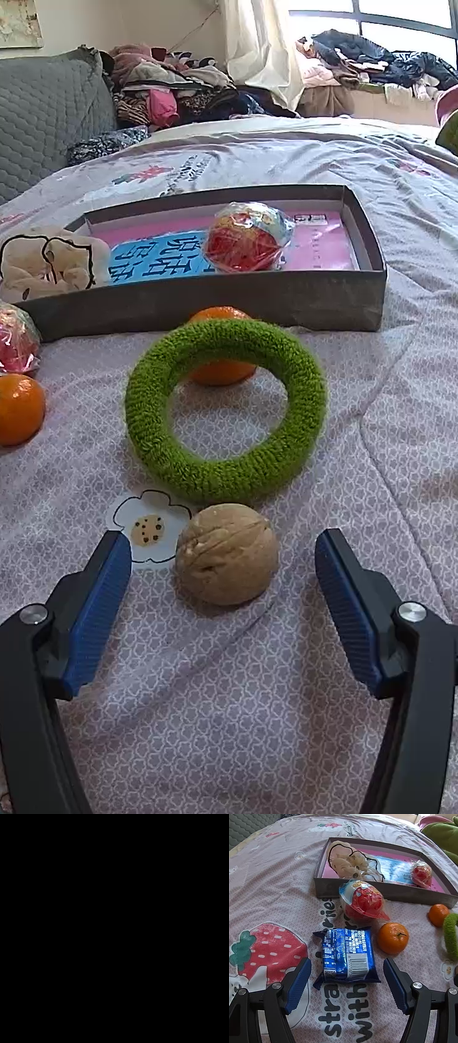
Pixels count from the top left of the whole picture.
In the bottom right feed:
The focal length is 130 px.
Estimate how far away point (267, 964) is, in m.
0.12
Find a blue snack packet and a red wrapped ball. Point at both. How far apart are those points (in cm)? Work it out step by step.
Blue snack packet: at (347, 955), depth: about 12.3 cm
Red wrapped ball: at (364, 903), depth: about 13.8 cm
Offset across the image: about 5.5 cm
Depth offset = 13.8 - 12.3 = 1.5 cm
Distance = sqrt(offset across the image^2 + depth offset^2) = sqrt(5.5^2 + 1.5^2) = 5.7 cm
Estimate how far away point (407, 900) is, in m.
0.21
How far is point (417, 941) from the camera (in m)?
0.16
